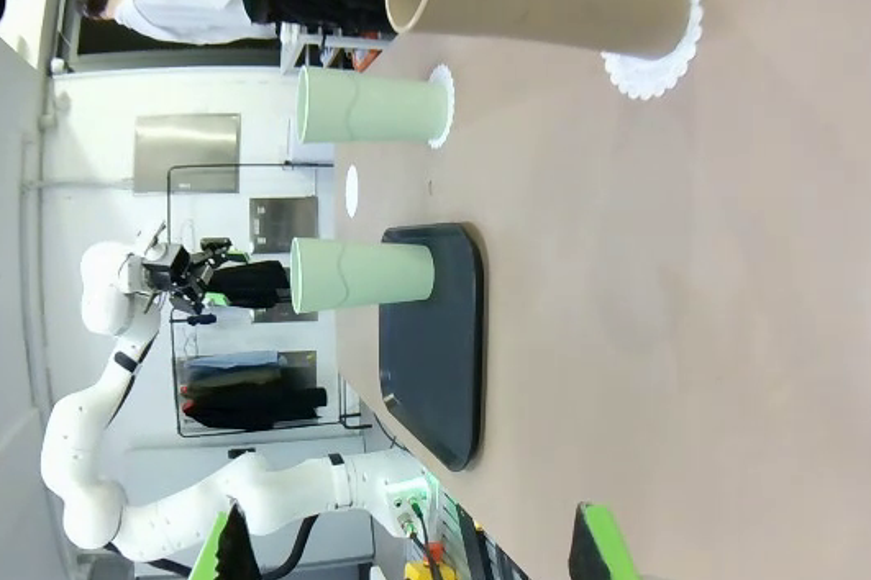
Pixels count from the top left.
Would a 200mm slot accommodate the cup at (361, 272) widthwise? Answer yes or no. Yes
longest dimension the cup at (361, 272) 165mm
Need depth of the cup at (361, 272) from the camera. 649mm
